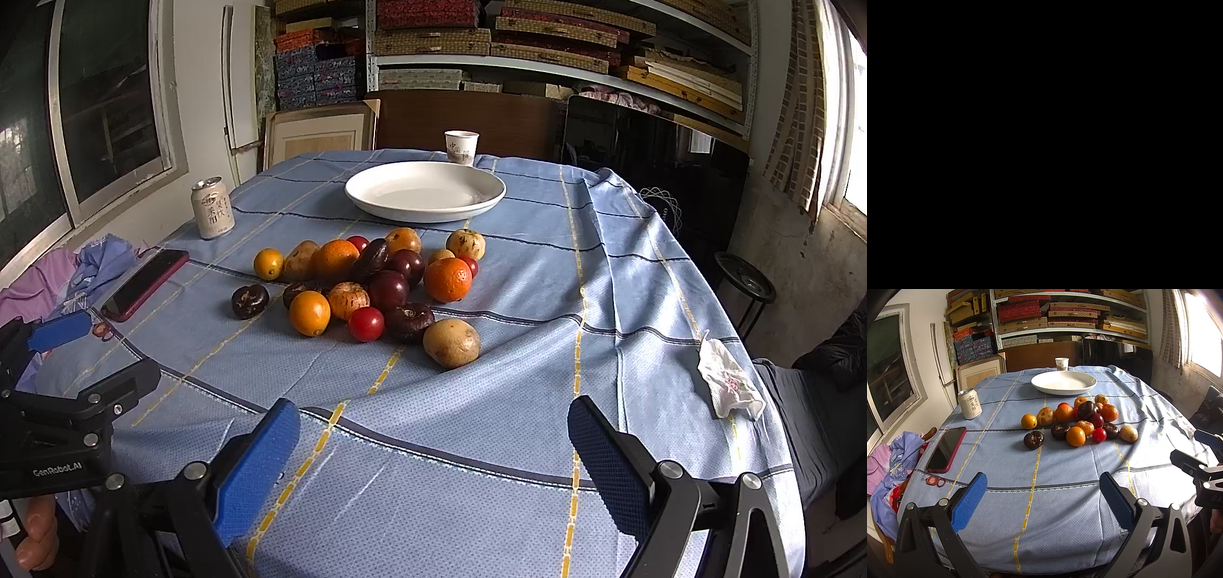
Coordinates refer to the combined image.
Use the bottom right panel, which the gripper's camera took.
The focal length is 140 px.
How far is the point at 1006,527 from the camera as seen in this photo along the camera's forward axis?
147mm

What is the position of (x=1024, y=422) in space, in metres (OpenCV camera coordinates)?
(-0.042, -0.030, 0.310)

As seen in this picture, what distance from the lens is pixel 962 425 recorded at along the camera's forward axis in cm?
37.4

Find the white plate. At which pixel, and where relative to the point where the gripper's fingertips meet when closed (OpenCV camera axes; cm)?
(1064, 390), offset (6.6, -17.6, 27.8)

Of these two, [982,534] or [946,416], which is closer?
[982,534]

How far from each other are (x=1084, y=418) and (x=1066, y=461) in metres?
0.114

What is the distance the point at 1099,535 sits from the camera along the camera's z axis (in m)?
0.119

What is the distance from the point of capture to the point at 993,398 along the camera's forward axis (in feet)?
1.637

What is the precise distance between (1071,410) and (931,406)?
1.445 meters

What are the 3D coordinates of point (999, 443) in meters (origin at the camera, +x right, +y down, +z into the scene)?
(-0.098, 0.019, 0.298)

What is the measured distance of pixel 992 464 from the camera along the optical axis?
25.1 cm

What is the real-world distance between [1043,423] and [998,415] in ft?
0.529

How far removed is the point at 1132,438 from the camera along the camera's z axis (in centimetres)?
24.9

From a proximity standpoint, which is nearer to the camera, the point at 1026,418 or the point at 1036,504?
the point at 1036,504

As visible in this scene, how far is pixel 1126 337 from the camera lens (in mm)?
1130

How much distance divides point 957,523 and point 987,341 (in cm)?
177.8

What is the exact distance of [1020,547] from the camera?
0.119m

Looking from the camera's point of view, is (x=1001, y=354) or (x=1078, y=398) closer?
(x=1078, y=398)
